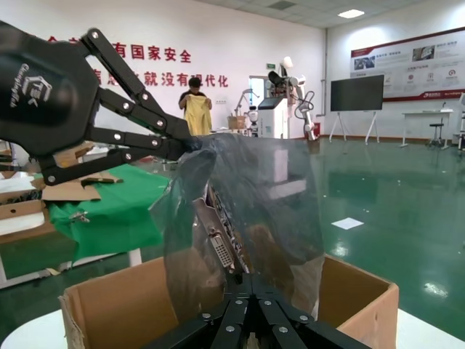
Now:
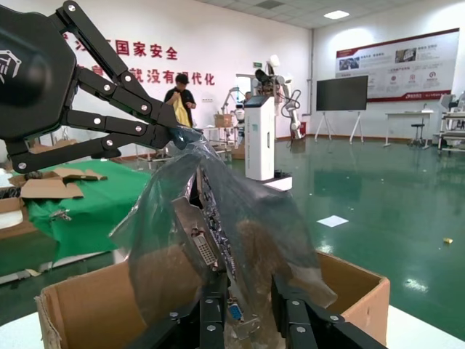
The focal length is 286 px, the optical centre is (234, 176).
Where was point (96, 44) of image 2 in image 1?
[117, 67]
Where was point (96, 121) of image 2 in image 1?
[116, 136]
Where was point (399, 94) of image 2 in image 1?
[416, 93]
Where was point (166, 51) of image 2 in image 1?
[179, 55]
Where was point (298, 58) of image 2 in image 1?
[312, 58]
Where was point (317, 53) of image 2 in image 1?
[332, 53]
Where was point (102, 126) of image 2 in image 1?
[122, 141]
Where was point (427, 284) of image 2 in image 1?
[446, 289]
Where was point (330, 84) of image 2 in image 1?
[344, 84]
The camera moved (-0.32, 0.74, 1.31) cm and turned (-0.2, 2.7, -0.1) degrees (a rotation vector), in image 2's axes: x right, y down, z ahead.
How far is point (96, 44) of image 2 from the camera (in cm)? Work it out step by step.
In image 1: (117, 67)
Lens distortion: small
Without the rotation = (117, 67) rotated by (0.2, -2.7, 0.1) degrees = (101, 63)
Shift in y = 63 - 44 = 19 px
Pixels from centre = 63 - 176 = -113 px
Depth = (focal length * move down - pixels from centre * move ahead) / shift = (286 * 0.74 - (-113) * 1.31) / 19 = (211.64 - (-148.03)) / 19 = 359.67 / 19 = 18.9 cm
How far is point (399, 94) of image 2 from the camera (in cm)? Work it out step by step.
In image 1: (416, 93)
Lens distortion: small
Without the rotation = (416, 93) rotated by (0.2, -2.7, 0.1) degrees = (398, 95)
Shift in x = 398 - 399 = -1 px, too small to triangulate
Depth by eye ~ 595.2 cm
